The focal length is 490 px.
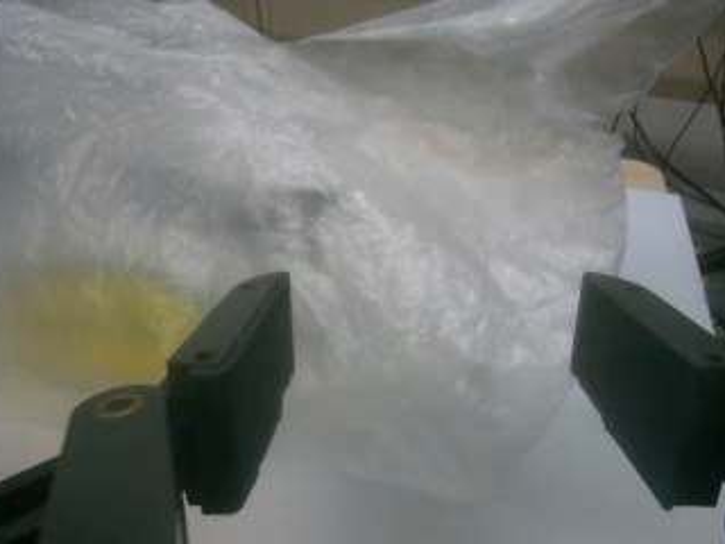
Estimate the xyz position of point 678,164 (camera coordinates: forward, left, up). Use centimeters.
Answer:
(168.3, -112.8, 38.5)

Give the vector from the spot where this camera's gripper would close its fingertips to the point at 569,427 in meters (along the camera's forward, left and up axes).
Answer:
(0.114, -0.082, -0.067)

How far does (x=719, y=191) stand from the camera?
1569 mm

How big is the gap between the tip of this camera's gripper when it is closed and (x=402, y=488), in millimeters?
129

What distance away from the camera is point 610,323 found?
84 mm

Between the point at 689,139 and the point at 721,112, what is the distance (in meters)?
0.413

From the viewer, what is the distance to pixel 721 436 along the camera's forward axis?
6.6 cm

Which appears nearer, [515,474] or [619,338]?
[619,338]

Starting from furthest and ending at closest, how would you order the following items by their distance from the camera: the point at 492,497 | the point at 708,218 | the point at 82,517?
the point at 708,218
the point at 492,497
the point at 82,517

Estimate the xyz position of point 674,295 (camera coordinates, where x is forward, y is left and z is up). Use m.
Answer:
(0.296, -0.195, -0.015)

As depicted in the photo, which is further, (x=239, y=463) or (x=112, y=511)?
(x=239, y=463)

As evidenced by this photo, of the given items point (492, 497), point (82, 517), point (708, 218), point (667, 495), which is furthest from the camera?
point (708, 218)

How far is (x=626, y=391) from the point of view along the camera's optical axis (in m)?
0.080

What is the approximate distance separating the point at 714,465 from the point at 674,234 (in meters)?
0.330

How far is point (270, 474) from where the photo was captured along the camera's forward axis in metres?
0.217

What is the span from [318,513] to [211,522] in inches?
1.70

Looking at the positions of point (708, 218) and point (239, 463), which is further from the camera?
point (708, 218)

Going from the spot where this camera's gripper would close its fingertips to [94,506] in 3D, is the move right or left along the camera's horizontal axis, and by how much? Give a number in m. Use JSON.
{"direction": "left", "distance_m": 0.043}

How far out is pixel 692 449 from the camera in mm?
68

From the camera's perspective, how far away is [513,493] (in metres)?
0.204

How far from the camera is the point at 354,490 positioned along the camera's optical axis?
0.691ft

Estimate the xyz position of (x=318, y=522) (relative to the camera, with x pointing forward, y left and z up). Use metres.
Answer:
(0.202, 0.018, -0.102)

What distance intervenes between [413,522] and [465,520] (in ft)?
0.070

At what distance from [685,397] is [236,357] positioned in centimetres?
6.4

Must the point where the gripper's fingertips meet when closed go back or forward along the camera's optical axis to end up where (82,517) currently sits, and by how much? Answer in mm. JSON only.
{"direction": "back", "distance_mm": 61}

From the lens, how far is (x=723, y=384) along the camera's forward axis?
0.210ft
